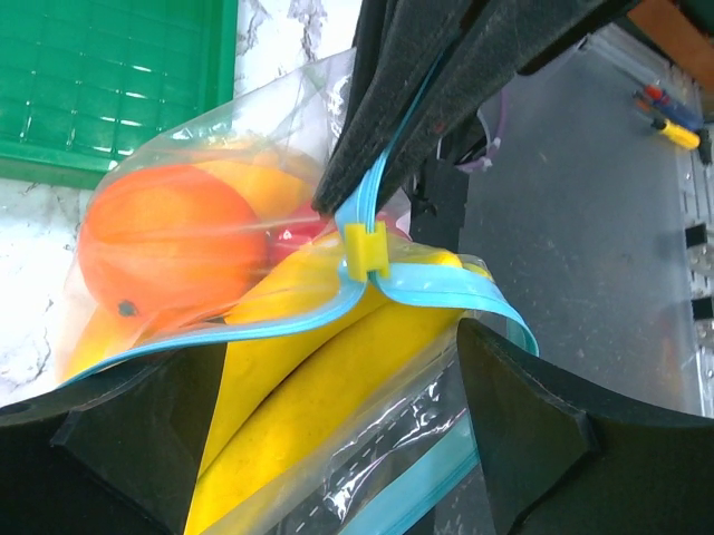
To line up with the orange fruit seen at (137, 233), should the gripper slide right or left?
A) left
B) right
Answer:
A
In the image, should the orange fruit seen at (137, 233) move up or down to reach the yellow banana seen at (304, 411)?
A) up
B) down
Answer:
B
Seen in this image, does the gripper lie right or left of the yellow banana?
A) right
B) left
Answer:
A
